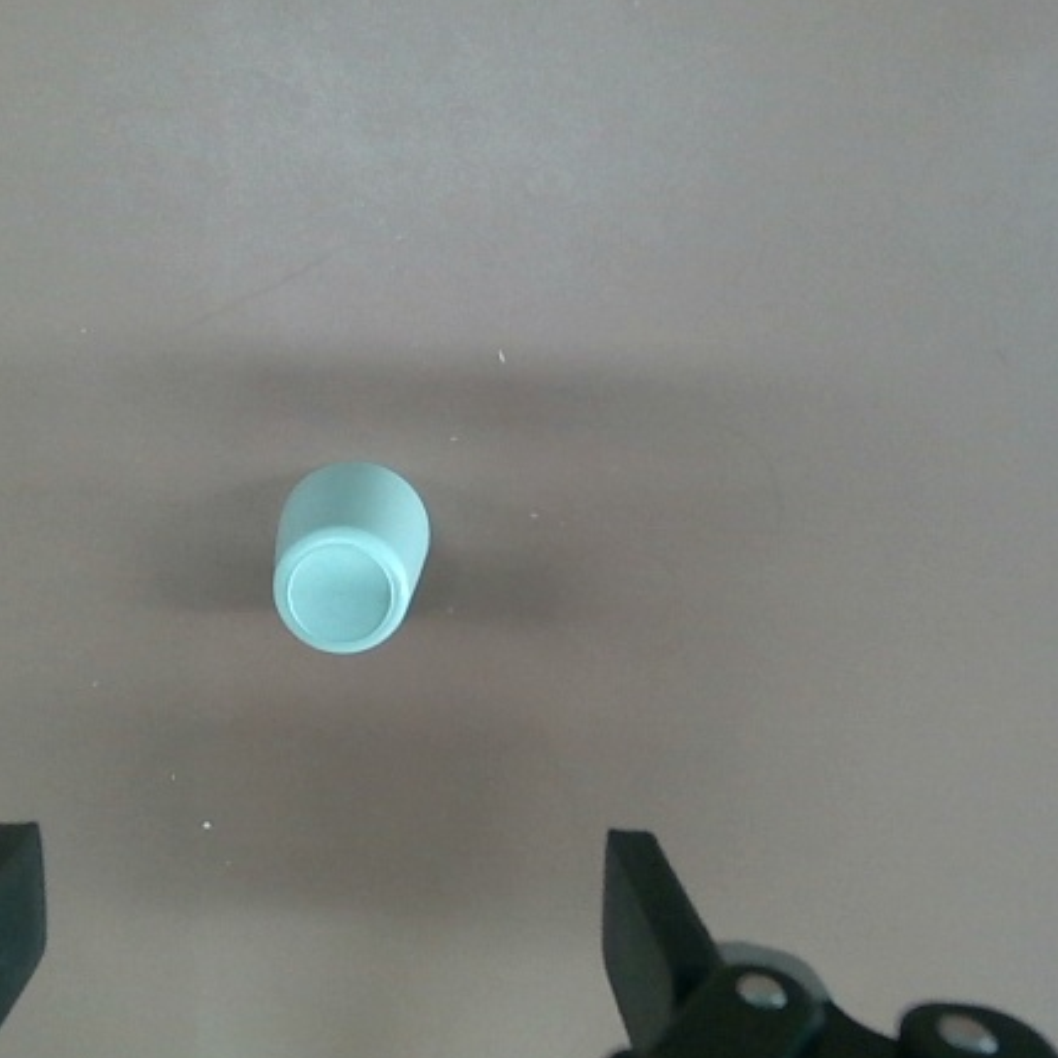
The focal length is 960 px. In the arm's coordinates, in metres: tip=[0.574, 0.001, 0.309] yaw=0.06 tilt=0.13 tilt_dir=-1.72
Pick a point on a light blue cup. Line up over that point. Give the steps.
Light blue cup: at (355, 525)
Going straight down, the gripper lands at: (383, 487)
Offset right in the picture ~ -0.010 m
Offset up in the picture ~ -0.005 m
Picture right, in the arm's axes = (cos(yaw), sin(yaw)) = (cos(0.06), sin(0.06)) = (0.998, 0.060)
Picture up, in the arm's axes = (-sin(yaw), cos(yaw)) = (-0.060, 0.998)
Move = offset right * picture right + offset up * picture up = -0.010 * (0.998, 0.060) + (-0.005) * (-0.060, 0.998) = (-0.010, -0.006) m
Goal = tip + move = (0.574, 0.001) + (-0.010, -0.006) = (0.564, -0.005) m
Distance to move = sqrt((-0.010)**2 + (-0.006)**2) = 0.012 m
Already lined up (within 0.02 m)? 0.012 < 0.02, so yes
